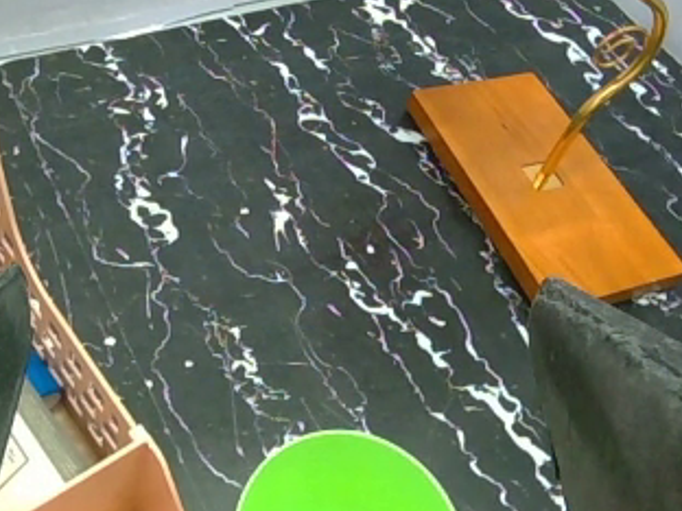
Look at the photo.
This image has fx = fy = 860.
Query: Which is nearer to the camera, would you say: the surface at (589, 324) or the surface at (132, 450)?
Result: The surface at (589, 324)
Query: I'd like the distance from the camera to the surface at (492, 160).
Result: 64.8 centimeters
Query: Is the surface at (549, 75) out past 32 centimeters from the camera? Write 1 for yes and 0 for no.
Result: 1
Query: Along the viewing direction, how far away is the surface at (156, 127)?
Result: 61.9 centimeters
